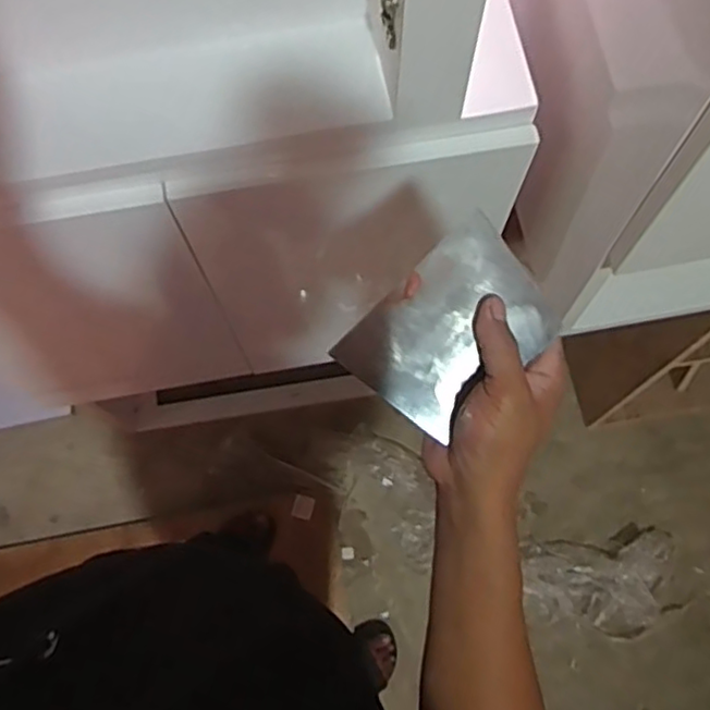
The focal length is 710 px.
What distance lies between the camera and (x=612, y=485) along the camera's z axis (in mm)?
1502

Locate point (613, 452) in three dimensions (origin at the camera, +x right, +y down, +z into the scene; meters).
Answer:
(0.556, 0.210, 1.528)

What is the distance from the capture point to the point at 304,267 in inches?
63.28

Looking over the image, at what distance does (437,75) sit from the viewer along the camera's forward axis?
569mm

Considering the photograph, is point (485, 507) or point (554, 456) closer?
point (485, 507)

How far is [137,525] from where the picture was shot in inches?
58.44

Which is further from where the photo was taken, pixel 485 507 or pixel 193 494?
pixel 193 494

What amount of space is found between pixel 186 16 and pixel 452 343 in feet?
1.368

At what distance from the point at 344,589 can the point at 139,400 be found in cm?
59.9

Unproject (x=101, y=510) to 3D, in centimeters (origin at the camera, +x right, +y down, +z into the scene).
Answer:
(-53.6, 32.8, 150.2)

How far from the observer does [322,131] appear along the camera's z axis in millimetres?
632

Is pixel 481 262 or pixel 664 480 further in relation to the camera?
pixel 664 480

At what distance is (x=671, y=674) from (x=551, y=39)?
1253mm

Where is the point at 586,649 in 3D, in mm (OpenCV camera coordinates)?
(455, 580, 1398)

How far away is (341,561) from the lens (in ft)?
4.833

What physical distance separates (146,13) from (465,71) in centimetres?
28.8

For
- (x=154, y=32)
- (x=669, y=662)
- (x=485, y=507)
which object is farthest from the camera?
(x=669, y=662)

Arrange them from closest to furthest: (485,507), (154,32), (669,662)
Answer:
1. (485,507)
2. (154,32)
3. (669,662)

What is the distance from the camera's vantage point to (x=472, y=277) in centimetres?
42.2

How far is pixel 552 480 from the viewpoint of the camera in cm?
150.1

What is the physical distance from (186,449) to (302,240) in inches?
20.79

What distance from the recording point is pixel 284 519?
1483mm

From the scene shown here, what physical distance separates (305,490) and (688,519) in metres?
0.792
